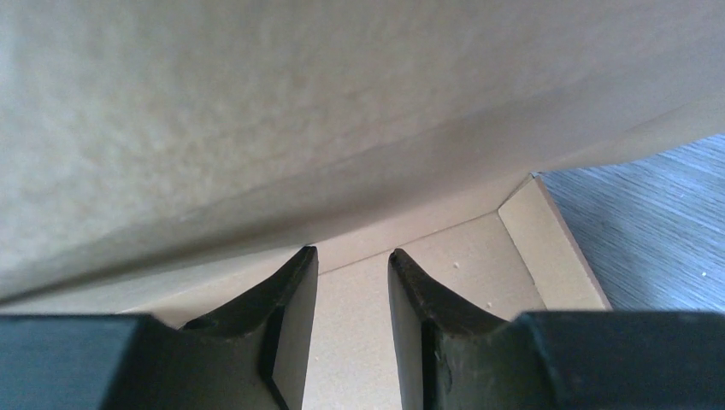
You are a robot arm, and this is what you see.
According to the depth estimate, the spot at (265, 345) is 0.067 m from the camera.
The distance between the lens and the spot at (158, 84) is 0.060 m.
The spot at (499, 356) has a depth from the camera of 0.042 m.
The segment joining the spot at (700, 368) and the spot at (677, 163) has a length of 0.249 m.
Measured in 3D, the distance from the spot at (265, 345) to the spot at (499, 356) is 0.042 m.
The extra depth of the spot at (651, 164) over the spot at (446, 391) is 0.163 m.
